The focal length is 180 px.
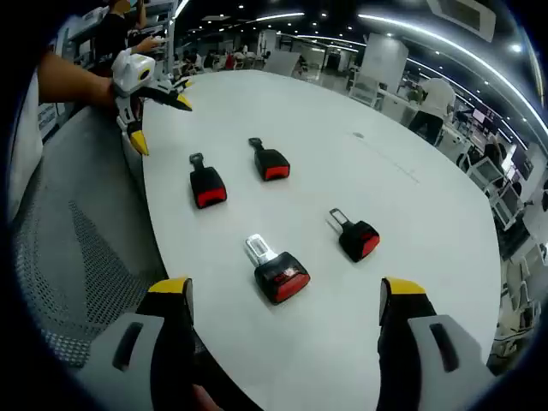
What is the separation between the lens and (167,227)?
0.241m

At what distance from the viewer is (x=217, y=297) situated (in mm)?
185

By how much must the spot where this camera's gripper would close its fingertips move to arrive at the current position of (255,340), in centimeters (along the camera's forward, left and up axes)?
(3.1, 3.0, -8.5)

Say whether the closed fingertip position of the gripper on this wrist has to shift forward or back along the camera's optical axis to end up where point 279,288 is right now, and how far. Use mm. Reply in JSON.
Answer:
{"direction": "forward", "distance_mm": 54}

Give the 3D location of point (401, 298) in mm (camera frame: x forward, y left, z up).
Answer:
(72, -66, -50)

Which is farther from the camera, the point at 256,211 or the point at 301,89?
the point at 301,89

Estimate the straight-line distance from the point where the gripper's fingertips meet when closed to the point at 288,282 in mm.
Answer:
64

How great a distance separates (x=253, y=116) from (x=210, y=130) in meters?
0.170

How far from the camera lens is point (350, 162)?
1.469 feet

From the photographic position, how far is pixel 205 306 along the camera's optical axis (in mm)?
174

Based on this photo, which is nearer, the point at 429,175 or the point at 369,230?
the point at 369,230

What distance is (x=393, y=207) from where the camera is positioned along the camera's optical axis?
34.5 centimetres

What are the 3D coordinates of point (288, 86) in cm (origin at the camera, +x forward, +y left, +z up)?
(103.3, -6.6, 79.9)

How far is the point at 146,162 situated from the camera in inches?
13.51

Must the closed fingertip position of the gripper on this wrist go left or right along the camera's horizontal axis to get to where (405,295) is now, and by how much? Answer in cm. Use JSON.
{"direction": "right", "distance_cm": 6.5}

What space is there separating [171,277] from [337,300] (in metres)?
0.214

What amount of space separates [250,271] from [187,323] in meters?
0.154

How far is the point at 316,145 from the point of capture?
474mm

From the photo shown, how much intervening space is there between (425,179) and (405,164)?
0.095 metres

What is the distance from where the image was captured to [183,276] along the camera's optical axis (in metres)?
0.195

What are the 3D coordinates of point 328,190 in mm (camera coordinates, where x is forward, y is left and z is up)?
(350, -97, 30)

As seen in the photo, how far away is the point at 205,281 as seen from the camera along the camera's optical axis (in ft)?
0.646

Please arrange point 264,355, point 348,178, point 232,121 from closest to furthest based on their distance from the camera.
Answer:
point 264,355 → point 348,178 → point 232,121

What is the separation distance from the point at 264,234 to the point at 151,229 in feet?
0.614

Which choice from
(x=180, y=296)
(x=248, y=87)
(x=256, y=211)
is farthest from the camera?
(x=248, y=87)

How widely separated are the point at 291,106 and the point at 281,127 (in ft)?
0.836

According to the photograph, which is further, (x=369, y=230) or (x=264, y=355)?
(x=369, y=230)
